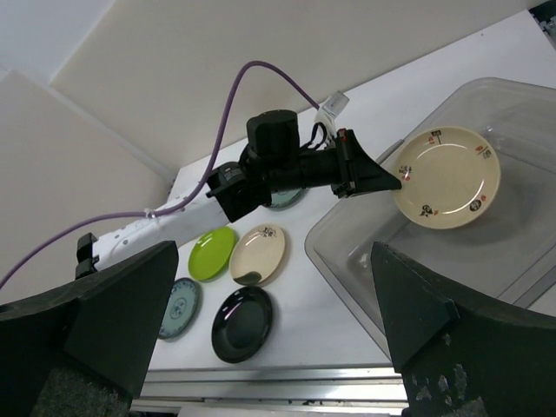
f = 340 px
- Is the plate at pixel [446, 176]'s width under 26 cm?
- Yes
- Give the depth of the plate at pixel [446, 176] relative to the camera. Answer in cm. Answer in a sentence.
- In this image, the depth of the plate at pixel [446, 176] is roughly 50.6 cm.
